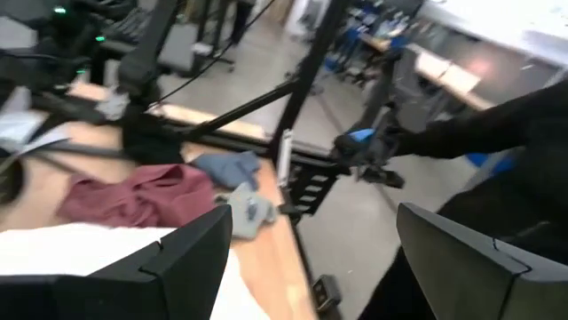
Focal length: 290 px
**Question:** Distance between end-effector fingertips and the white cloth located at (69, 249)? No need to be exact.
**Answer:** 14 in.

**Question:** distance gripper fingertips→the maroon cloth located at (164, 196)? No need to be exact.
**Answer:** 17 in.

